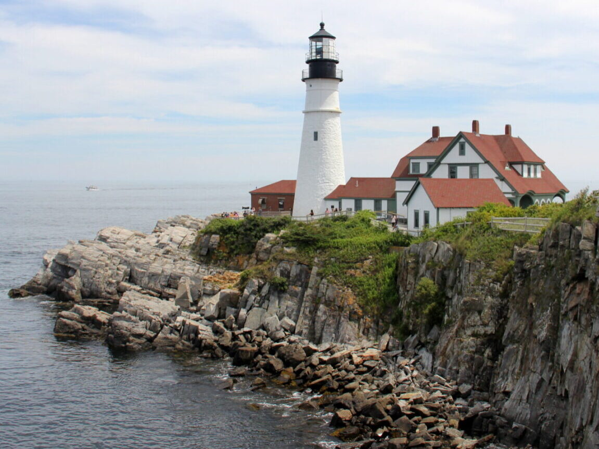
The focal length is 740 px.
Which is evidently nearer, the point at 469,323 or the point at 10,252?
the point at 469,323

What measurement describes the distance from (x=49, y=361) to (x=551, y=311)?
21535 mm

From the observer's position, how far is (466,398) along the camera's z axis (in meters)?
26.4

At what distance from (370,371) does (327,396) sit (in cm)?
256

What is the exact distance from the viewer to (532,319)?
25.5 m

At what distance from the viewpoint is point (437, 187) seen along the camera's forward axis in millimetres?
40391

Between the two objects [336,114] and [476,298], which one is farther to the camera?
[336,114]

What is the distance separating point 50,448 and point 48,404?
4.10m

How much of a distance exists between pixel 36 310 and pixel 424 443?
28.2 meters

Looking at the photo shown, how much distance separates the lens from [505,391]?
2512cm

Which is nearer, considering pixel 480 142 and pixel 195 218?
pixel 480 142

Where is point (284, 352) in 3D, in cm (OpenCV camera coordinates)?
(-64, 552, 3195)

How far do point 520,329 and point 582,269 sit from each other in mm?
4321

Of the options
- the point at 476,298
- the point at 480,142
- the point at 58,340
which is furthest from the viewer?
the point at 480,142

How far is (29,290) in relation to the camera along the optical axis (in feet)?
159

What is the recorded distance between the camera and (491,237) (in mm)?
31335

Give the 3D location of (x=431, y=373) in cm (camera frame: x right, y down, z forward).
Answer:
(519, 586, 2887)

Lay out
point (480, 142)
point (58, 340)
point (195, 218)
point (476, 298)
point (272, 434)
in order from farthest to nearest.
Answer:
1. point (195, 218)
2. point (480, 142)
3. point (58, 340)
4. point (476, 298)
5. point (272, 434)

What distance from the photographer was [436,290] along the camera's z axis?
31.9 meters

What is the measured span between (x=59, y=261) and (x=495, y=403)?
31.6 metres

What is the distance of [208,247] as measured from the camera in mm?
47474

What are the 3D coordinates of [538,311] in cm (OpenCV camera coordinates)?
(810, 294, 2480)

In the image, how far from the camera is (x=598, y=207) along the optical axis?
74.0 feet
